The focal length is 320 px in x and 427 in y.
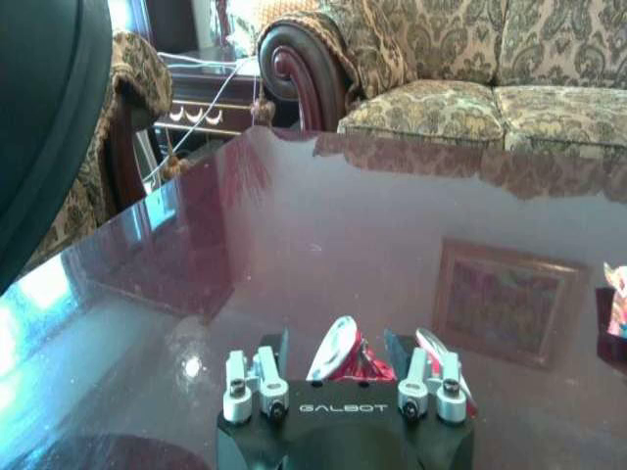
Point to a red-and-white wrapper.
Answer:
(339, 352)

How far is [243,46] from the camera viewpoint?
65.15 inches

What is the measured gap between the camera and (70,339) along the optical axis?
0.958 feet

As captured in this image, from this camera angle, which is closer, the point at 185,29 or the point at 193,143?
the point at 193,143

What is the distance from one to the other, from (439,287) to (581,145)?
0.829 metres

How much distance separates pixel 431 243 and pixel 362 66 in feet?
3.019

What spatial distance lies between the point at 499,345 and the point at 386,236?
16.6 cm

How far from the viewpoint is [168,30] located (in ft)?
6.785

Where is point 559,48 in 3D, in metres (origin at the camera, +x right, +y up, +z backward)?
(0.987, 0.587, -1.285)

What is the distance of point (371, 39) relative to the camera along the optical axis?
3.900ft

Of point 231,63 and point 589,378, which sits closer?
point 589,378

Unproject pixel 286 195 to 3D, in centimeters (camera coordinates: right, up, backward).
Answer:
(-4.9, 5.3, -50.1)

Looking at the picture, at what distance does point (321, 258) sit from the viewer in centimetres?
37.5

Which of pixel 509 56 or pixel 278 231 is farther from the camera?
pixel 509 56

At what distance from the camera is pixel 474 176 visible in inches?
20.93

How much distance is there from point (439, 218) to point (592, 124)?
777mm

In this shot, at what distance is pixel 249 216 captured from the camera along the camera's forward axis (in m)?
0.454

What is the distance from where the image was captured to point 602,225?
0.406m
